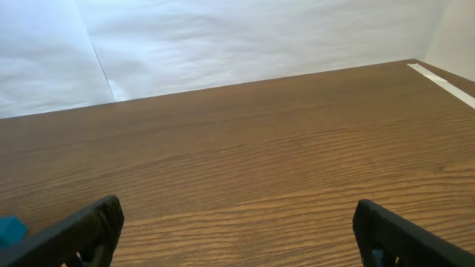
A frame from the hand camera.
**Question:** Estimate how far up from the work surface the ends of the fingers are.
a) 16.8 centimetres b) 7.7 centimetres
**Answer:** a) 16.8 centimetres

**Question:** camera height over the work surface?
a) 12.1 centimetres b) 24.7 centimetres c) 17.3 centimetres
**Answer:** b) 24.7 centimetres

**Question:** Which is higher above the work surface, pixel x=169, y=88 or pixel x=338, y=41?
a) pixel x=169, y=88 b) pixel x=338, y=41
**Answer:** b) pixel x=338, y=41

